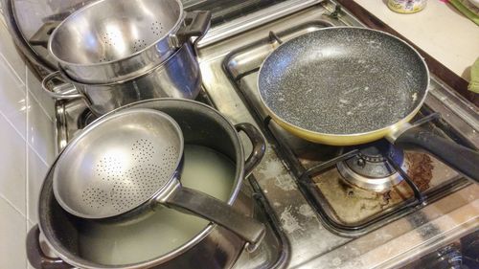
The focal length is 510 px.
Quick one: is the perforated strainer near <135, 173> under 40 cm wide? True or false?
true

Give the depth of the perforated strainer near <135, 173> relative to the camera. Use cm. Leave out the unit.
74.2

